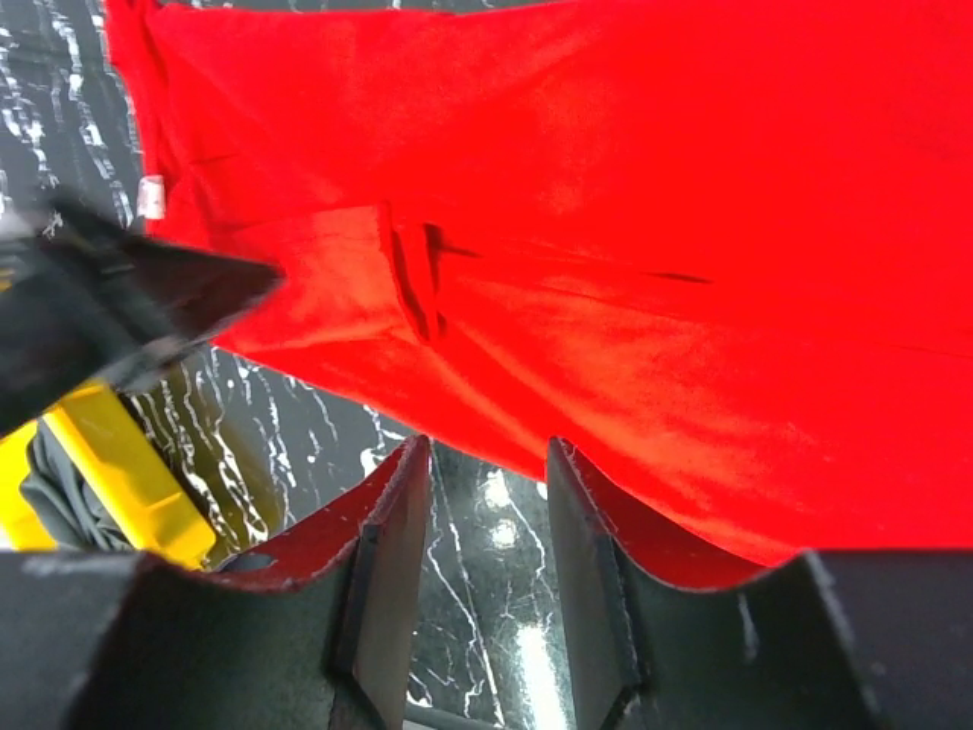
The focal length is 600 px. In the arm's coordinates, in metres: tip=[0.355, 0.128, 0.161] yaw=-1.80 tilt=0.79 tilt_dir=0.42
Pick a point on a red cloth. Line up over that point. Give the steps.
Red cloth: pixel (690, 265)
Spot straight below the gripper: (657, 341)
Offset right in the picture ~ 0.012 m
Offset up in the picture ~ 0.035 m
Picture right, in the arm's axes = (cos(yaw), sin(yaw)) = (cos(-1.80), sin(-1.80)) = (-0.227, -0.974)
Picture up, in the arm's axes = (-sin(yaw), cos(yaw)) = (0.974, -0.227)
Move = offset right * picture right + offset up * picture up = 0.012 * (-0.227, -0.974) + 0.035 * (0.974, -0.227) = (0.031, -0.020) m
New position = tip + move = (0.355, 0.128) + (0.031, -0.020) = (0.386, 0.108) m
Distance to move = sqrt(0.031**2 + (-0.020)**2) = 0.037 m
Already lined up (within 0.02 m)? 0.037 >= 0.02, so no
